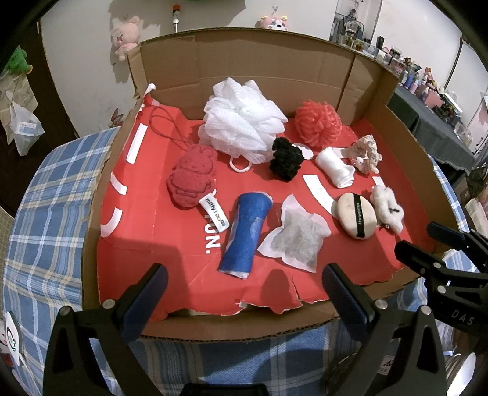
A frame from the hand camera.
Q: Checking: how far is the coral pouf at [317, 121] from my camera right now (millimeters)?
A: 193
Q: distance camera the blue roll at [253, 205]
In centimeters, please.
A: 16.1
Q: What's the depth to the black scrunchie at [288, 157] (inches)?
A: 6.7
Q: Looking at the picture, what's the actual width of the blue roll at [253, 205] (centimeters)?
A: 2.4
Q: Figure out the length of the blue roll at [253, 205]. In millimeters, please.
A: 75
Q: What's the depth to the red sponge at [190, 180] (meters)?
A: 0.159
